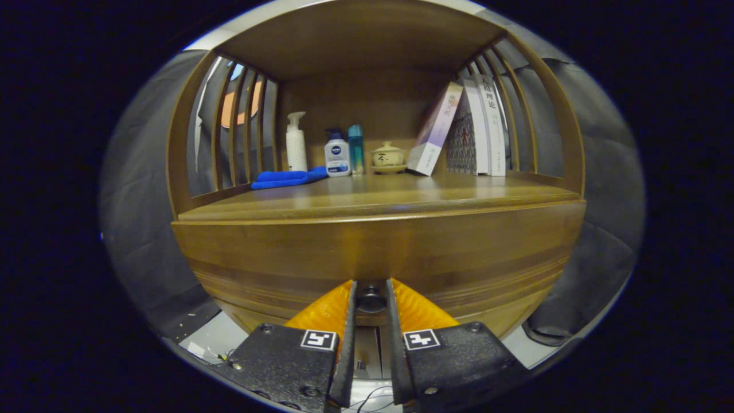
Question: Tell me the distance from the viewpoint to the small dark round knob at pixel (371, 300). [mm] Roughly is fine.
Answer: Looks like 124 millimeters.

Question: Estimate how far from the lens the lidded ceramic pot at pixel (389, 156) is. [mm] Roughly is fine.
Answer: About 380 millimeters from the camera.

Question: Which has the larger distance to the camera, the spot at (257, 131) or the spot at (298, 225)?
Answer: The more distant is the spot at (257, 131).

